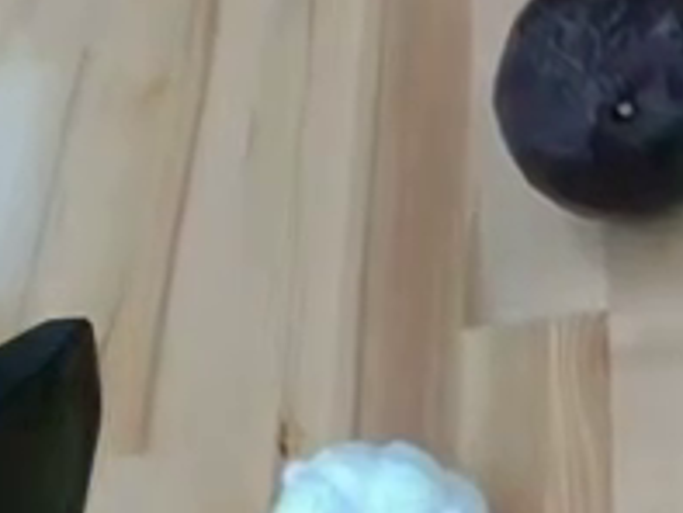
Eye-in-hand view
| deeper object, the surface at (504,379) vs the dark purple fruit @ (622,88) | surface at (504,379) |
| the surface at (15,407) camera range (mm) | 89 |
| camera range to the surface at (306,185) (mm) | 384 |
